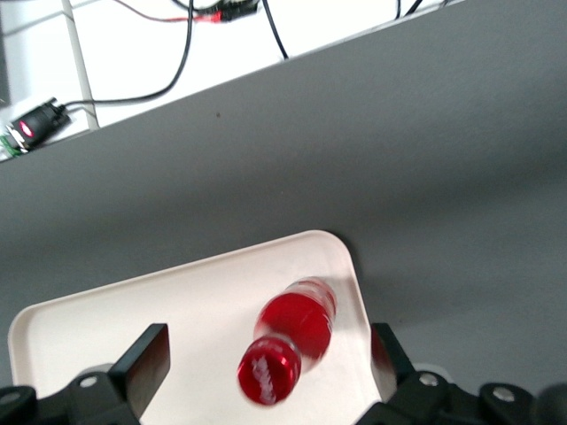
Measured from the fingertips, the tray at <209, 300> is 20.2 centimeters away.
The bottle at <294, 323> lies to the gripper's right.
Only counting the approach direction, the bottle at <294, 323> is forward of the fingertip plane by 4.2 centimeters.
